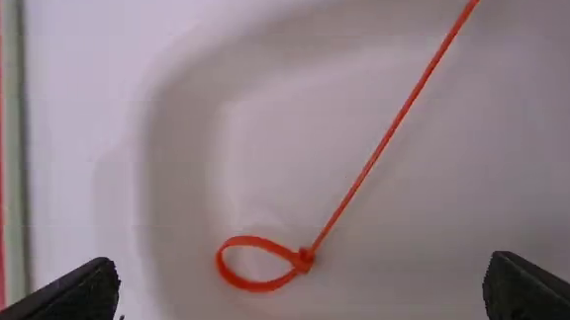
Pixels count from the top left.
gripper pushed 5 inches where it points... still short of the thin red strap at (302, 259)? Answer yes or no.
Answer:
no
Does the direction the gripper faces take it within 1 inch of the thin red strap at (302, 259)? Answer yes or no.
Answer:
no
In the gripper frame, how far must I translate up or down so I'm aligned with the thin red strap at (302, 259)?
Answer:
down by 2.0 inches
